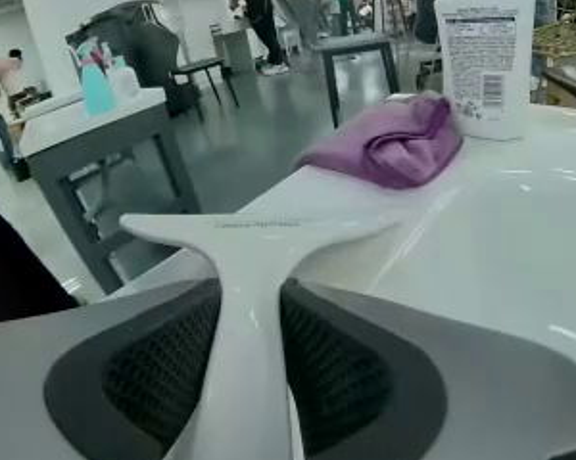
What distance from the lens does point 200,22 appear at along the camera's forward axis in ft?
8.926

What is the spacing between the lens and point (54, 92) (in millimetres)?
1792

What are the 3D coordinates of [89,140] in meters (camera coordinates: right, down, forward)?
(-0.492, -0.192, 0.590)

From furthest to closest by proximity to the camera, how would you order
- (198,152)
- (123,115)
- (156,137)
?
(198,152) → (156,137) → (123,115)

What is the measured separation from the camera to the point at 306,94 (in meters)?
2.056

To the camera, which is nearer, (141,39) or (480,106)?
(480,106)

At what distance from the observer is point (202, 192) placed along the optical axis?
1224mm

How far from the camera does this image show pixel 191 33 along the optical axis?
105.75 inches

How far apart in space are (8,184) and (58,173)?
3025 millimetres

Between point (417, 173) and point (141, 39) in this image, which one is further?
point (141, 39)

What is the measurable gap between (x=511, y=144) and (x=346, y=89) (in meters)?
2.076

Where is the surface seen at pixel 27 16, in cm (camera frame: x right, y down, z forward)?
(-216.5, -157.7, 134.4)

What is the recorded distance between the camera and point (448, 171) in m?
0.194

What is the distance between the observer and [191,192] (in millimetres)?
886

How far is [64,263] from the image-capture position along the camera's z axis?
1.314 metres

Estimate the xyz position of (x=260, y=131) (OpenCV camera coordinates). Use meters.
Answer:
(-0.163, -0.584, 1.645)

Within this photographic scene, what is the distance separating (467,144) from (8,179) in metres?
4.080

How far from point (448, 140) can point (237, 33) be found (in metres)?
3.594

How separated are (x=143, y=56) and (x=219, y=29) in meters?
1.456

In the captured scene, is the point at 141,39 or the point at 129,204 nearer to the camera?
the point at 129,204

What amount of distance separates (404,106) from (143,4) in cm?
245.4

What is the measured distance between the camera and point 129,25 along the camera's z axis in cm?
157.2

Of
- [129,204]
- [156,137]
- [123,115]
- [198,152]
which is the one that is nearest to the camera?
[123,115]
